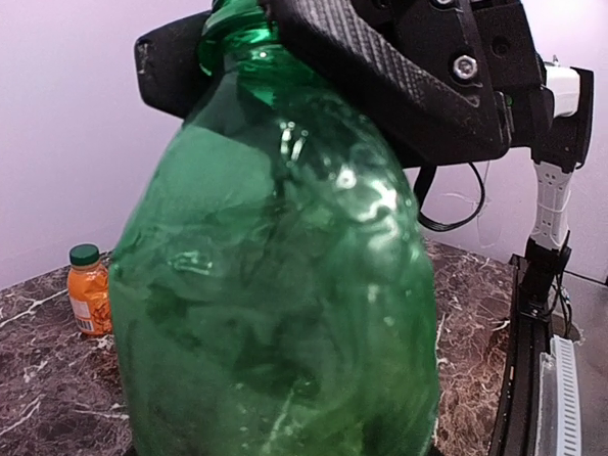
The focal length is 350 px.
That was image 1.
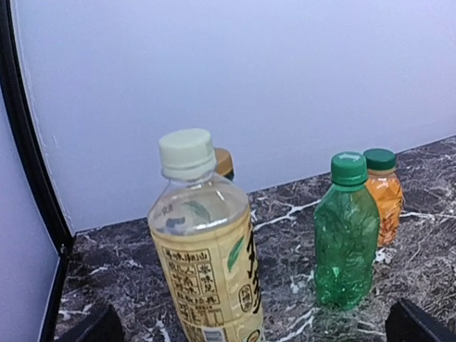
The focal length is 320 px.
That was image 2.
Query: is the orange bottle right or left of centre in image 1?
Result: left
